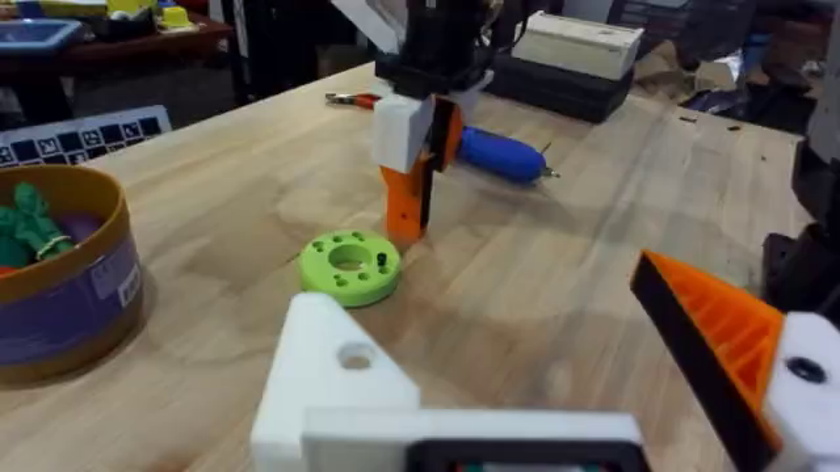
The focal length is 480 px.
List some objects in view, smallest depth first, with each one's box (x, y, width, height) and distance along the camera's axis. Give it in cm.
- green toy figure: [14, 182, 60, 79]; 32.4 cm
- green plastic ring: [299, 229, 101, 78]; 43.4 cm
- blue screwdriver: [458, 127, 102, 57]; 57.0 cm
- black box: [486, 55, 147, 68]; 74.5 cm
- white box: [512, 12, 131, 68]; 75.0 cm
- red pliers: [326, 93, 55, 17]; 76.2 cm
- blue tray: [0, 18, 83, 38]; 119.9 cm
- black and white marker board: [0, 105, 172, 63]; 137.1 cm

